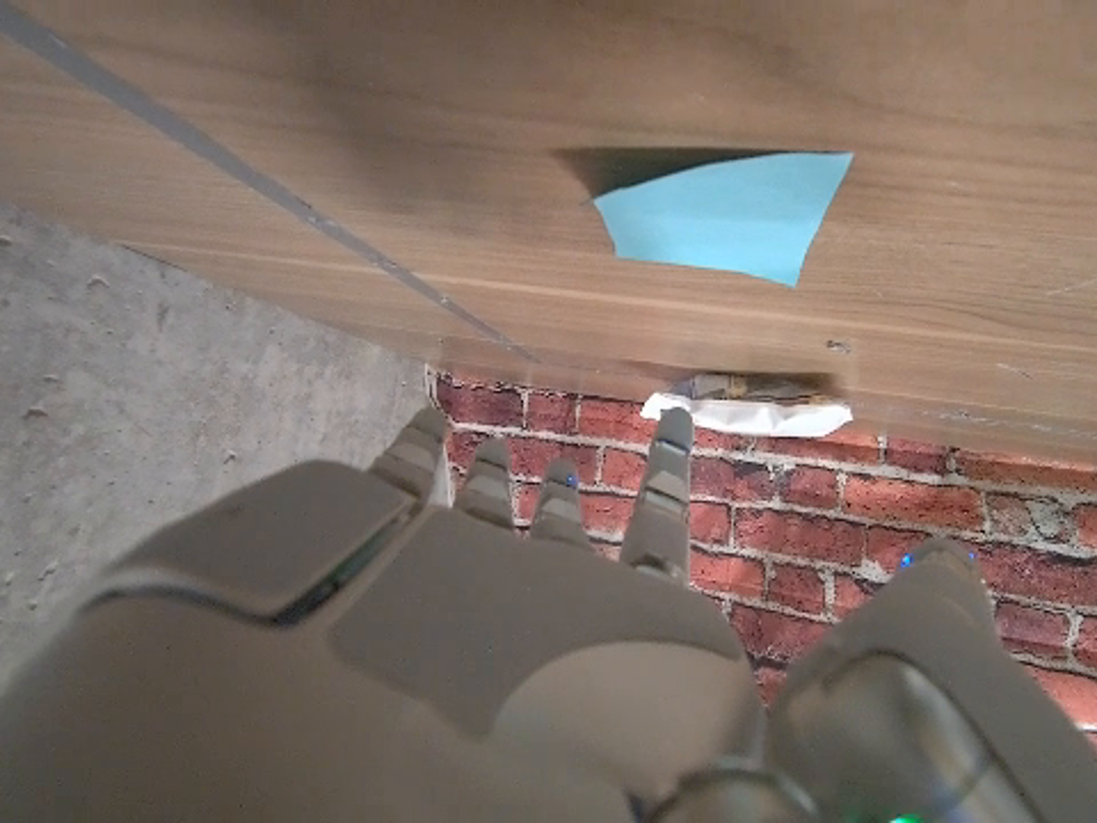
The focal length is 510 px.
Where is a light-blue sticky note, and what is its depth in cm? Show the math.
Position in the image: (727, 216)
Edge pixels: (604, 219), (821, 219)
Size in the image = 821 − 604 = 217 px
True size ≈ 7.2 cm
Distance = focal length × true size ÷ size in the image = 510 × 7.2 ÷ 217 = 16.9 cm
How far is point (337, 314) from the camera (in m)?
0.472
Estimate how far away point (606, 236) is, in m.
0.203
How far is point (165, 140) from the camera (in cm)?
18.5
